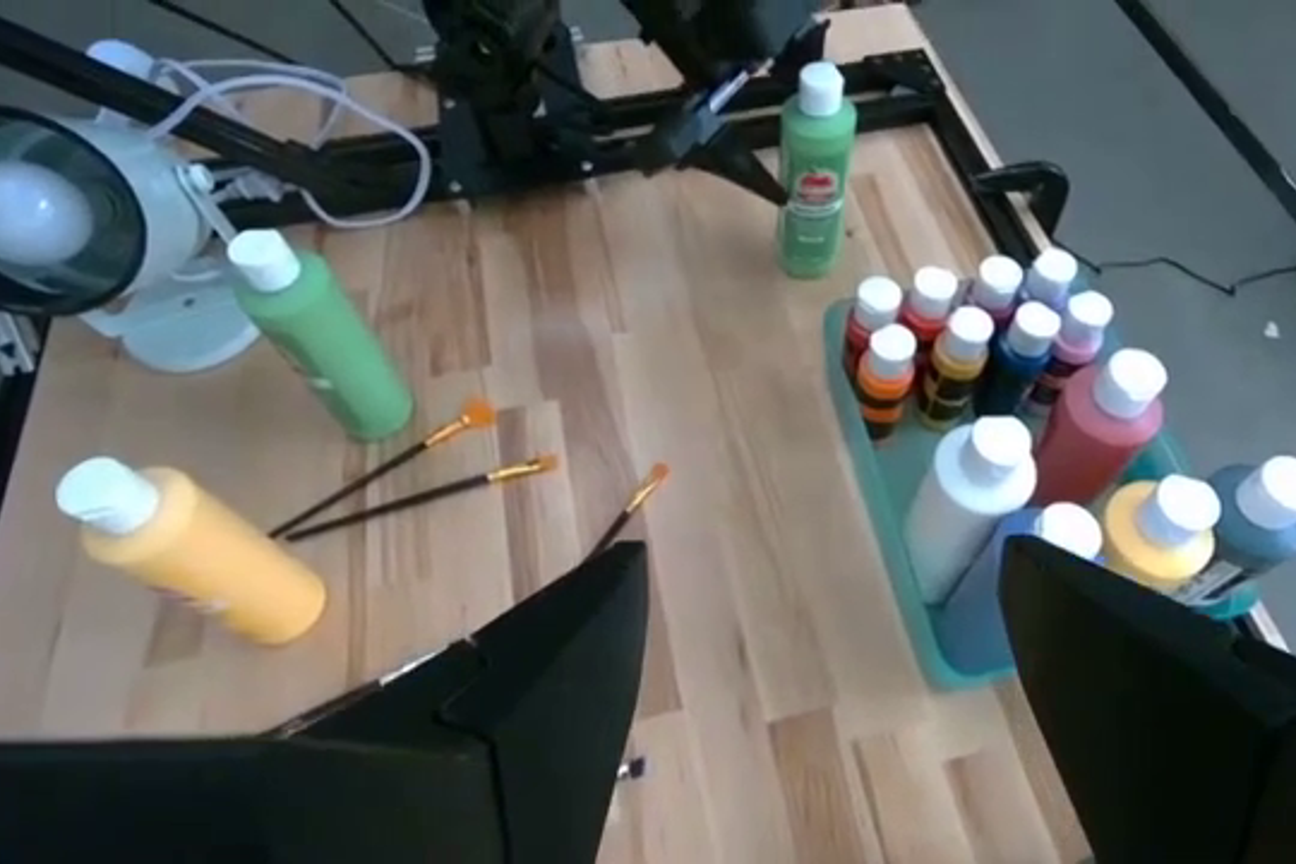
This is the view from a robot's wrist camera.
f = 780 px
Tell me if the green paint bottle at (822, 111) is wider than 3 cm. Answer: Yes.
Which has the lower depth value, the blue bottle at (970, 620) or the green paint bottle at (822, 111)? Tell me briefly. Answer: The blue bottle, by the look of it.
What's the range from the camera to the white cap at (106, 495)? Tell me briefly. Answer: Depth: 33.2 cm.
